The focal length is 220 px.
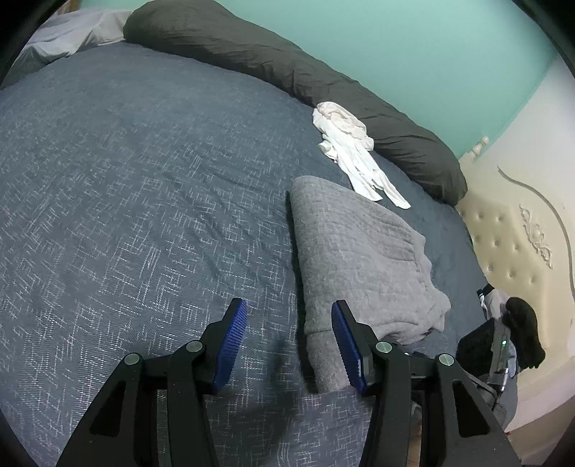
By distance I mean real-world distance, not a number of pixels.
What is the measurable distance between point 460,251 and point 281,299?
0.954 m

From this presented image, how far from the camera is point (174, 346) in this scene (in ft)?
0.442

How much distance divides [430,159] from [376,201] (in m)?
0.638

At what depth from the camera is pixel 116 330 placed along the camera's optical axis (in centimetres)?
11.4

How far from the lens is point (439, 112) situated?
2.840 feet

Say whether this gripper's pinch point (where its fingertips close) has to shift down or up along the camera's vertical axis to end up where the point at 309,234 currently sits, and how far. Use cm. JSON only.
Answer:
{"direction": "up", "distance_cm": 4.5}

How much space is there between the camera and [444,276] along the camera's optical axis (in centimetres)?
50.6

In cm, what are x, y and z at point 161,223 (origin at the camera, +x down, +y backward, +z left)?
(-1.9, -18.0, 11.7)

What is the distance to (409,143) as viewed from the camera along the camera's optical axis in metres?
0.786

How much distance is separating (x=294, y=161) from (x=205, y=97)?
25.0cm

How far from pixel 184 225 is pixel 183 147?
0.134 m

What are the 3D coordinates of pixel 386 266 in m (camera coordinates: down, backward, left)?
(0.026, -0.237, -0.115)

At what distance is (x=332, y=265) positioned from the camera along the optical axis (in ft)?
0.661

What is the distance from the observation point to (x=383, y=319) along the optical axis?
0.185m

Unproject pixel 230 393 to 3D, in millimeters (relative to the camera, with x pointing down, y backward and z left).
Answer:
(114, -136, 43)

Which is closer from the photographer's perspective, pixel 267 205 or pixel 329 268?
pixel 329 268

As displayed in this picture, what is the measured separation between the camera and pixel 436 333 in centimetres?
33.5

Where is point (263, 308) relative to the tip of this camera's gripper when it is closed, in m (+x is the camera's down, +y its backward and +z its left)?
(0.023, -0.059, 0.021)

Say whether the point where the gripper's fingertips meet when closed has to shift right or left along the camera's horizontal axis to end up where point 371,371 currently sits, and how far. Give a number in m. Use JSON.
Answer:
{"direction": "right", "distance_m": 0.031}

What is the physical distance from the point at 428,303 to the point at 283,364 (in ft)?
0.664

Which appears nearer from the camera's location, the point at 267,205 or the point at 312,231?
the point at 312,231

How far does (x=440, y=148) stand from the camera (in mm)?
867

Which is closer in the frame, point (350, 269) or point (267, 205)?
point (350, 269)

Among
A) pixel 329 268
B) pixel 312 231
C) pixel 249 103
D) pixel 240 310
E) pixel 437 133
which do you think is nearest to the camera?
pixel 240 310

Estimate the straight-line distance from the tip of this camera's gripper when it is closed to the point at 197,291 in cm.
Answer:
8.1

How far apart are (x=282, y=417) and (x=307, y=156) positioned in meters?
0.429

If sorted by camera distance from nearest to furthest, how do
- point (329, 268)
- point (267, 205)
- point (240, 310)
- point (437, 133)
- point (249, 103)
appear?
point (240, 310) < point (329, 268) < point (267, 205) < point (249, 103) < point (437, 133)
